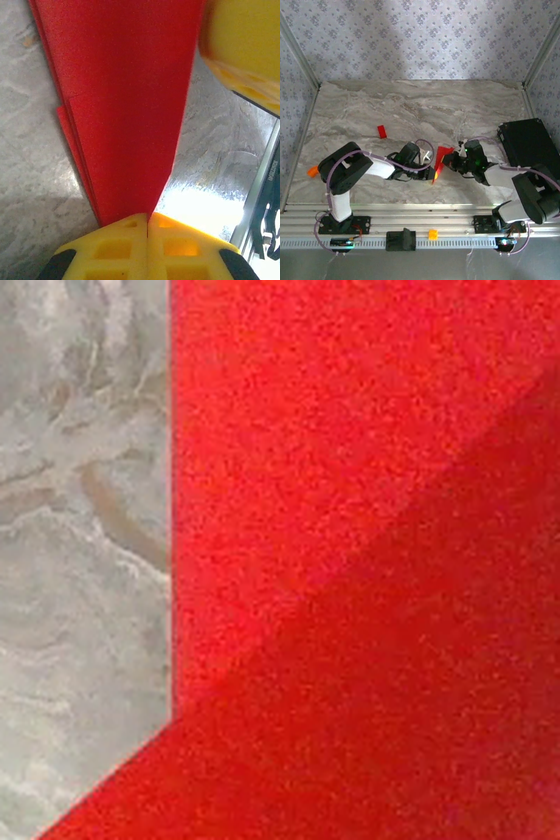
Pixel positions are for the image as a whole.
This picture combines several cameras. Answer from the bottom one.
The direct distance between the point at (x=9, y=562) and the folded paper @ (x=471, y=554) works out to 85mm.
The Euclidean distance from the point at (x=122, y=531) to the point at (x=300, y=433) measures 35mm.
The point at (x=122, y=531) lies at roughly 140mm from the camera.
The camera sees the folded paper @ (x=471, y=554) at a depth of 90mm.
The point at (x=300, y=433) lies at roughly 114mm from the camera.
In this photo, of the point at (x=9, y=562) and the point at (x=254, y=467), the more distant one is the point at (x=9, y=562).
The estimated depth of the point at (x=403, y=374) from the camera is 106mm.
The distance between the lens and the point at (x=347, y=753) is 87mm.
